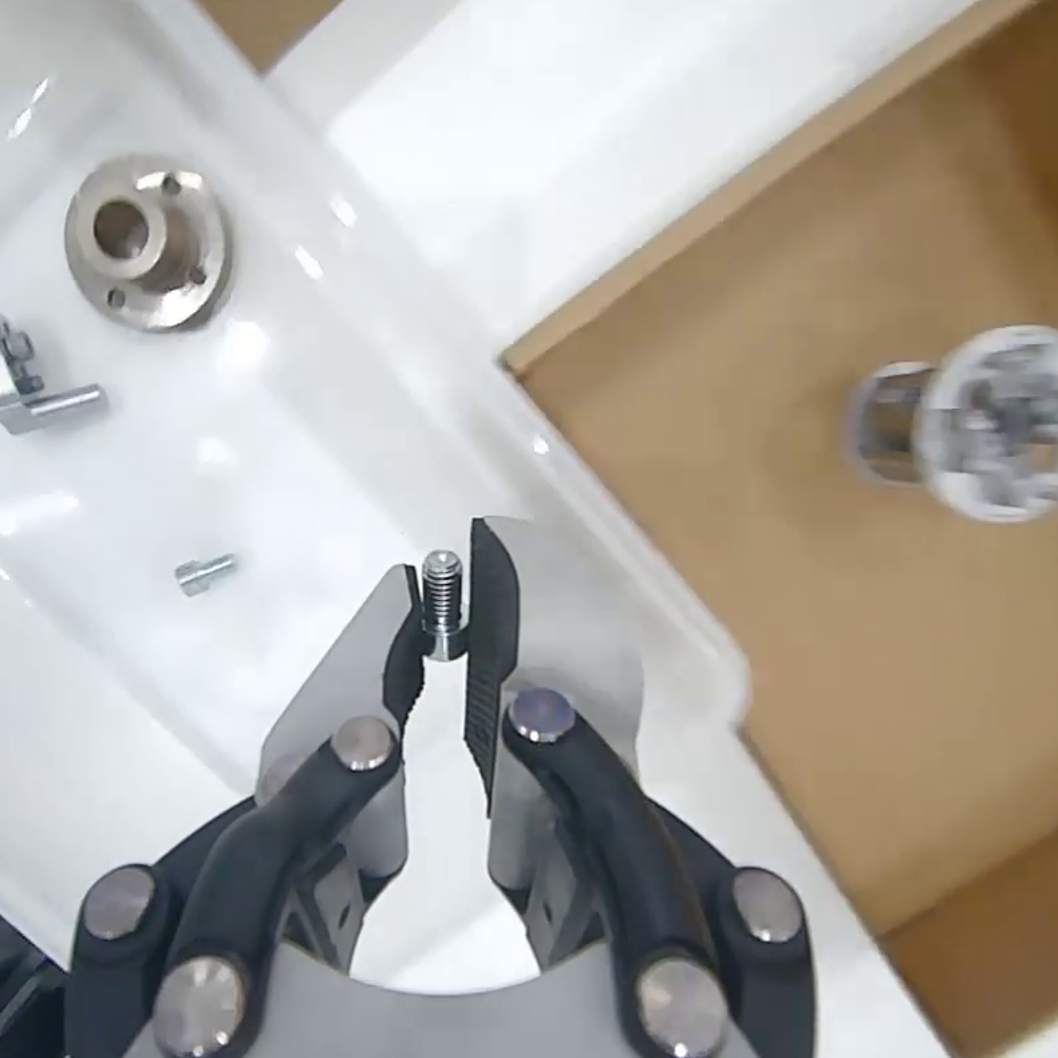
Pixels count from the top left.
Question: Tapping the small threaded bolt @ column 441, row 573 on its left side as the camera sees it: will that move the small threaded bolt @ column 441, row 573 away from the round metal flange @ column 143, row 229?
a. no b. yes
Answer: b

Question: If the image were rotated 180 degrees, which side of the round metal flange would the small threaded bolt @ column 441, row 573 be on, left or right?
a. left b. right
Answer: a

Question: If the small threaded bolt @ column 441, row 573 and the round metal flange swapped places, would the small threaded bolt @ column 441, row 573 end up farther from the camera than it is now?
a. yes b. no
Answer: a

